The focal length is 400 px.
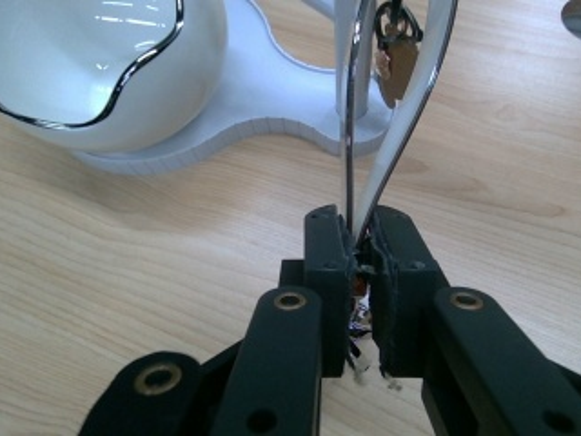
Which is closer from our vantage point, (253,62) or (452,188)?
(452,188)

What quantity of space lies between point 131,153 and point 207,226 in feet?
0.22

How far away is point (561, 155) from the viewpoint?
0.758 feet

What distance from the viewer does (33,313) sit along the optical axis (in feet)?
0.77

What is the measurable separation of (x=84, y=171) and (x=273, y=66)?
143 millimetres

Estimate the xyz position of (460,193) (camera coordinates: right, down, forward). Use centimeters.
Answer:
(10.2, -1.5, 23.0)

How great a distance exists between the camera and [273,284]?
22.3 centimetres

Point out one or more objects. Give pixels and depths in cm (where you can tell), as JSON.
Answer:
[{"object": "small brass charm", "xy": [396, 57], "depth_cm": 20.0}, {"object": "shiny silver metal band", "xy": [402, 117]}]

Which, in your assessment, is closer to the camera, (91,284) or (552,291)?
(552,291)

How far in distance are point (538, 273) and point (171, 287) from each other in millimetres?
205

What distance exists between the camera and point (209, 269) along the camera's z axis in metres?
0.23

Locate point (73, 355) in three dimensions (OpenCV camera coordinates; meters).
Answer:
(-0.117, 0.074, 0.222)

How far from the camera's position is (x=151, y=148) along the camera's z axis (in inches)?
9.94

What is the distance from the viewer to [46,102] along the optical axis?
243 millimetres

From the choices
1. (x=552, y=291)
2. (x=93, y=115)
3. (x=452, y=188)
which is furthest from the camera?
(x=93, y=115)

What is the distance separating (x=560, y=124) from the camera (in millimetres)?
239

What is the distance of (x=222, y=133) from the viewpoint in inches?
9.97

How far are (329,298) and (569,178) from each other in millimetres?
221
